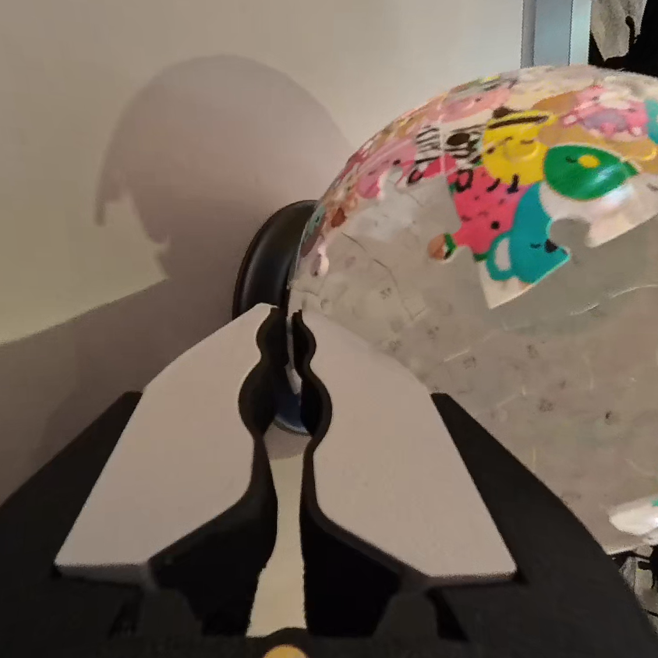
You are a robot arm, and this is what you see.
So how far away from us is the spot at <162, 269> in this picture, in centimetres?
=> 13.2
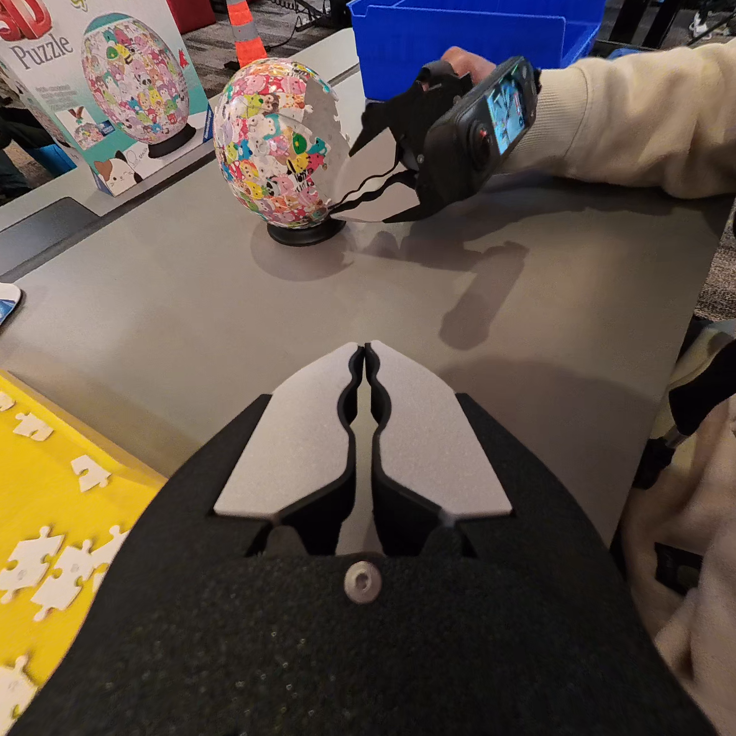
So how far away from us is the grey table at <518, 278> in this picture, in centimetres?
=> 28.3
